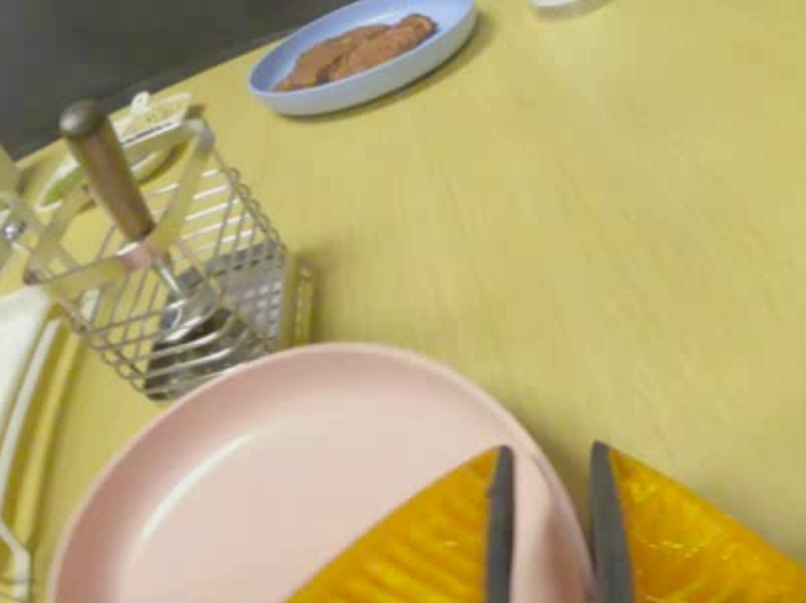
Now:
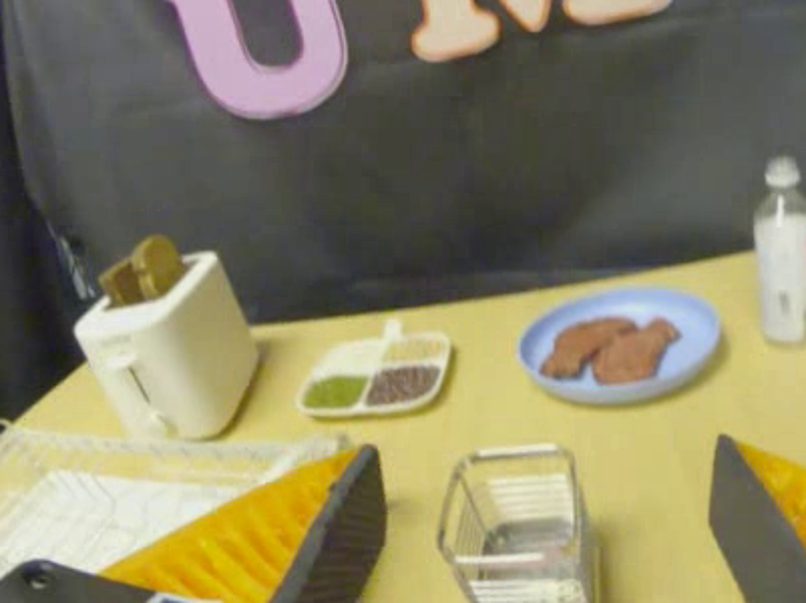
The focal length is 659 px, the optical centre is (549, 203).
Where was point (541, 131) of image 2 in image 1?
out of view
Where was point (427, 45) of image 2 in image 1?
out of view
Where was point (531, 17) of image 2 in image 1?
out of view
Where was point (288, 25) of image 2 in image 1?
out of view
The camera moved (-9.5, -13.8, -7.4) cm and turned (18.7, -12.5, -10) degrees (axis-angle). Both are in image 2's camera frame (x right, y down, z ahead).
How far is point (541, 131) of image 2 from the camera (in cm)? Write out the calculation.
In image 1: out of view, so can't triangulate
Depth ≈ 92.5 cm
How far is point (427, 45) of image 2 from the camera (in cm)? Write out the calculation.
In image 1: out of view, so can't triangulate
Depth ≈ 90.0 cm
